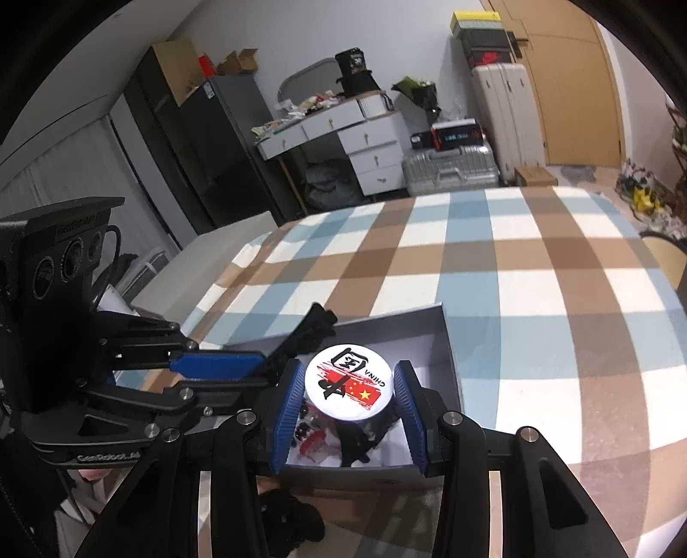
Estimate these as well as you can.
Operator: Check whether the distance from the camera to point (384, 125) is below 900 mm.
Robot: No
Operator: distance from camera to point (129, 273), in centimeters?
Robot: 137.5 cm
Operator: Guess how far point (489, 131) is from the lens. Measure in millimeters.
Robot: 1099 mm
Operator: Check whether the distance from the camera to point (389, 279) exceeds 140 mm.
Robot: Yes
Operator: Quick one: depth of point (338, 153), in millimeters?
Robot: 1850 mm
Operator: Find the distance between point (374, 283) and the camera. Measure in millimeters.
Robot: 304 mm
